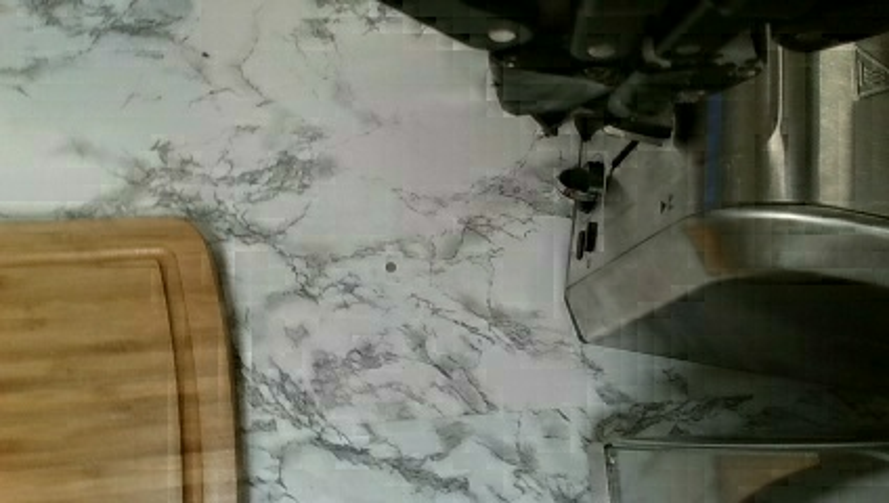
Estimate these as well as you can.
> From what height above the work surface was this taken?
369 mm
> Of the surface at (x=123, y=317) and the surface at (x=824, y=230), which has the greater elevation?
the surface at (x=824, y=230)
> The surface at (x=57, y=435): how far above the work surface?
19 mm
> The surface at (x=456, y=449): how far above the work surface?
0 mm
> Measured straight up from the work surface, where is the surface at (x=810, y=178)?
182 mm
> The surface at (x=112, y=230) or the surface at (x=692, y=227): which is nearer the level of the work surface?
the surface at (x=112, y=230)
